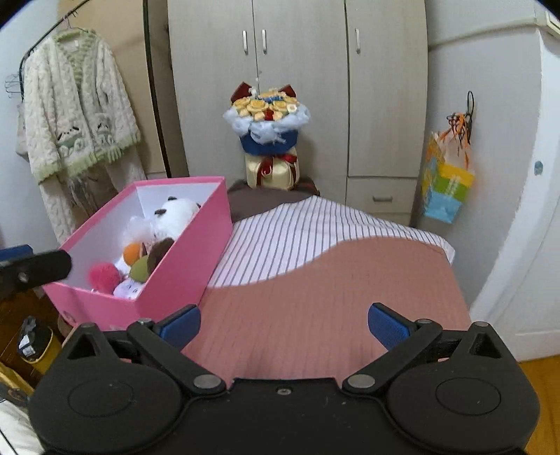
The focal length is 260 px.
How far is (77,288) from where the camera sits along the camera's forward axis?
21.2 centimetres

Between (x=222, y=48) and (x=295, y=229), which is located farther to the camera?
(x=222, y=48)

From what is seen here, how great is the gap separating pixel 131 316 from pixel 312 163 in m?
0.987

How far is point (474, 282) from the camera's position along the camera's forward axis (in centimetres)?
62.4

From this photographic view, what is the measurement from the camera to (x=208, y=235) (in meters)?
0.369

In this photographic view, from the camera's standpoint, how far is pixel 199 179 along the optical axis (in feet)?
1.418

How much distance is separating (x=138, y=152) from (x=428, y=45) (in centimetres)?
151.3

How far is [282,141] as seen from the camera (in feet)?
2.567

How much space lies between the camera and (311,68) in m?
0.823

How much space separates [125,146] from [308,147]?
820 mm

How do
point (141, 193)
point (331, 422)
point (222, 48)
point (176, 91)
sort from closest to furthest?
point (331, 422)
point (141, 193)
point (222, 48)
point (176, 91)

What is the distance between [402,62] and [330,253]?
0.915 m

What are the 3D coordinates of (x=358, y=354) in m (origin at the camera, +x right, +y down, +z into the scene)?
(0.087, 0.123, 0.274)

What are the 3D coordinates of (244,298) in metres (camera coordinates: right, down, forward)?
(-0.053, 0.071, 0.353)

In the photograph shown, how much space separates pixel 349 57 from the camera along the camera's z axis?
0.786 m

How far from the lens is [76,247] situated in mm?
311

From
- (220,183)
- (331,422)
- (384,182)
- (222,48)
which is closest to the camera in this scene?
(331,422)

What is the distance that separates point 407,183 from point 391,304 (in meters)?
0.948

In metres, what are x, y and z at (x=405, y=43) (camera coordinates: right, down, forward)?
(0.486, -0.813, 0.713)

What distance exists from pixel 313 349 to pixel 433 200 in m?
0.651

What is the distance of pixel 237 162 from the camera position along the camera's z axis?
107.0cm

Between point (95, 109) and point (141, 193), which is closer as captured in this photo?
point (141, 193)

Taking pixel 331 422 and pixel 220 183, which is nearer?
pixel 331 422
